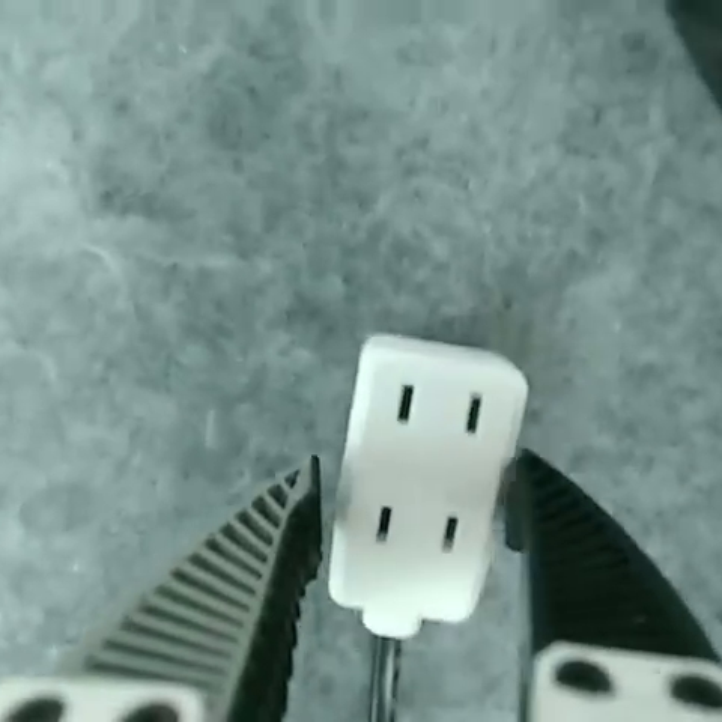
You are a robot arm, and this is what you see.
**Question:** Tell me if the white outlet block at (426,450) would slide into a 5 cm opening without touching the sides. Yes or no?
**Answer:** Yes.

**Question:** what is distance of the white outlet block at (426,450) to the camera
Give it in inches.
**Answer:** 4 in.

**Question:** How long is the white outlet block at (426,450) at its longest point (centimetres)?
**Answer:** 5 cm.

